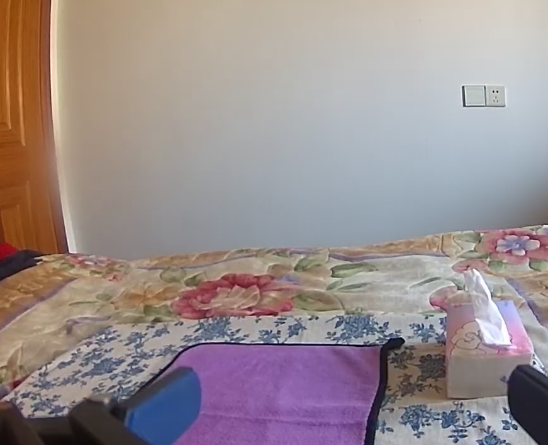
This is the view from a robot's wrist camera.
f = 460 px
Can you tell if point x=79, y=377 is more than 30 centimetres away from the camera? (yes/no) Yes.
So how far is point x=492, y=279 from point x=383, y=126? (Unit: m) Roughly 1.043 metres.
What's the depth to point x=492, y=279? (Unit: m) Roughly 0.819 metres.
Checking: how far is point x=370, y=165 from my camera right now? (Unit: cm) Roughly 178.3 centimetres.
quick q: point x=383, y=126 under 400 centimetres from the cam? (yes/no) Yes.
